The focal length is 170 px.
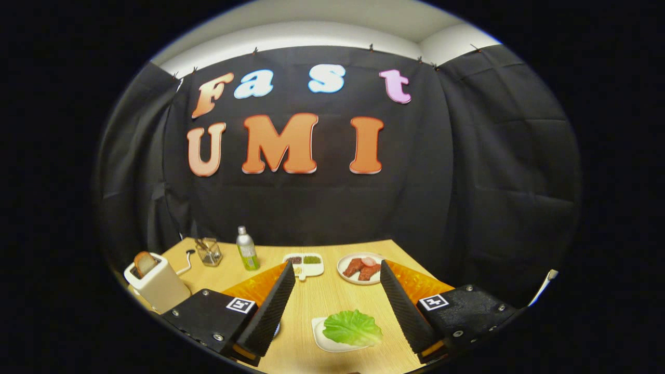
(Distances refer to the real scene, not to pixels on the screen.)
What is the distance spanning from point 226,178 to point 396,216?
0.892m

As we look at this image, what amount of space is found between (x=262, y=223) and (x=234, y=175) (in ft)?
1.010

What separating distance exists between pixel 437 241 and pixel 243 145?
1.189m

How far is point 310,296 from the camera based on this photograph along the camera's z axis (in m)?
0.398

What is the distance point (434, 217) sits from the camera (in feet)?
2.642

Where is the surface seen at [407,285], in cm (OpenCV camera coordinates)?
(4.8, 7.2, 9.4)

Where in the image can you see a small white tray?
(318, 333)

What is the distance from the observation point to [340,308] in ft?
1.148

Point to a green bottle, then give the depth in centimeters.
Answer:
(248, 249), 48.1 centimeters

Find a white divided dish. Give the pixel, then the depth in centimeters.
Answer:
(304, 265), 55.0 centimeters

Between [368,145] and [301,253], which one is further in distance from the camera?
[368,145]

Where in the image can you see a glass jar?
(208, 252)

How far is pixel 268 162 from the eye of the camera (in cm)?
73.1

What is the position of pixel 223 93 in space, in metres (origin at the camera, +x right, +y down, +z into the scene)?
(-0.657, -0.667, 0.648)

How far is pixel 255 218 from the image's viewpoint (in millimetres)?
778

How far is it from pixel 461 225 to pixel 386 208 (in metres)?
0.450

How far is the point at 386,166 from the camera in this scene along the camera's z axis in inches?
30.66

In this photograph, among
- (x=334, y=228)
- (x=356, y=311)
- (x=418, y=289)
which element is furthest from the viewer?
(x=334, y=228)

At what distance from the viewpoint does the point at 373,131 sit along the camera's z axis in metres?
0.747

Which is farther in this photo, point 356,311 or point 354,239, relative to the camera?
point 354,239

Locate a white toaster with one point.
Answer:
(158,286)

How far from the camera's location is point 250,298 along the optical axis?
0.074 m
